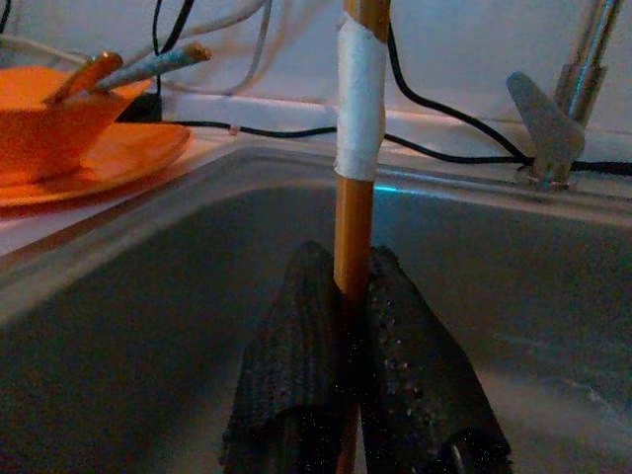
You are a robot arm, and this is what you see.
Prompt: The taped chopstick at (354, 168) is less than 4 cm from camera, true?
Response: Nope

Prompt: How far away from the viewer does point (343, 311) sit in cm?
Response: About 7.8 cm

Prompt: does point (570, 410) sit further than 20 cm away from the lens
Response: Yep

